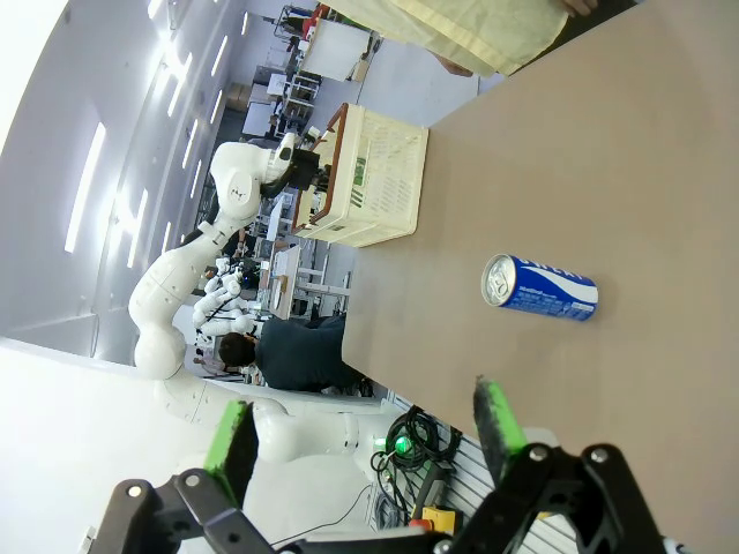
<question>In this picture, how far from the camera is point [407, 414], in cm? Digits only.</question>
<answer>93.8</answer>
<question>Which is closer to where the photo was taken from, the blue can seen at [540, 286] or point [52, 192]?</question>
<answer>blue can seen at [540, 286]</answer>
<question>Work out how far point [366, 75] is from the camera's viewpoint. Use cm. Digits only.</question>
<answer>468.8</answer>
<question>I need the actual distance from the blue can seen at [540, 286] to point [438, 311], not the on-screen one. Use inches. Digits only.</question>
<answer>14.7</answer>
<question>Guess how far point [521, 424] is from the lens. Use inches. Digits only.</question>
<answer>19.6</answer>
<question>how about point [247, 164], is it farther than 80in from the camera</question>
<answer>no</answer>
